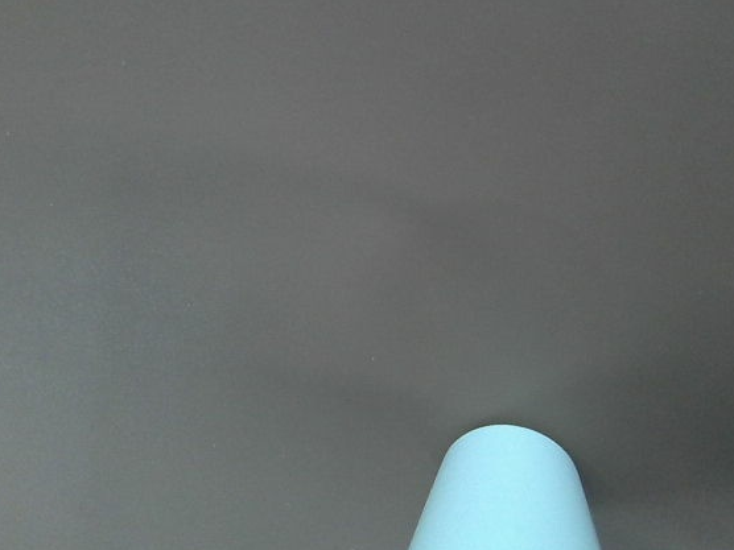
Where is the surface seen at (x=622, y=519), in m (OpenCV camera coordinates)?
(0.109, 0.105, 0.261)

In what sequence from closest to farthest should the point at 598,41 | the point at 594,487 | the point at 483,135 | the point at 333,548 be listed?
the point at 598,41 < the point at 483,135 < the point at 594,487 < the point at 333,548

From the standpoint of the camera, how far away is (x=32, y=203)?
0.27 metres

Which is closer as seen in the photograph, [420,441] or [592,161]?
[592,161]

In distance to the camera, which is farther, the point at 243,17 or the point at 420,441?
the point at 420,441

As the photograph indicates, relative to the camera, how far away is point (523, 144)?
0.21 metres

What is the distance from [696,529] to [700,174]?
6.03 inches

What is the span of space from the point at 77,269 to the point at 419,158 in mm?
166

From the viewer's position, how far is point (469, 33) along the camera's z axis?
19.6cm

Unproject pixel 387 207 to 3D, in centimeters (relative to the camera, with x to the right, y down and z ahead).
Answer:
(0.8, -2.5, 22.9)

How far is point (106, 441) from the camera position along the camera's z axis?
0.32 m

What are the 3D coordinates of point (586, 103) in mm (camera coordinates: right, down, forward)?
(71, -55, 196)

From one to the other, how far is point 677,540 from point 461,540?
0.13 m

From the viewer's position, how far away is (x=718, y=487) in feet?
0.80

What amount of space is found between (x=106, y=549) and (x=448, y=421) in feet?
0.77

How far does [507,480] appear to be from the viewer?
8.42 inches

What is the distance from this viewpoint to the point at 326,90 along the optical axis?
0.22 meters

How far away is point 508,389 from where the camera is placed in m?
0.25

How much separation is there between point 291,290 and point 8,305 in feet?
0.49

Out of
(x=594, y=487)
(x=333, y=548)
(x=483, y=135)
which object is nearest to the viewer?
(x=483, y=135)

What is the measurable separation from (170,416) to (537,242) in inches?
7.69

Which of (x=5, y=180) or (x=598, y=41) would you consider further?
(x=5, y=180)

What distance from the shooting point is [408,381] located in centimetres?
25.9
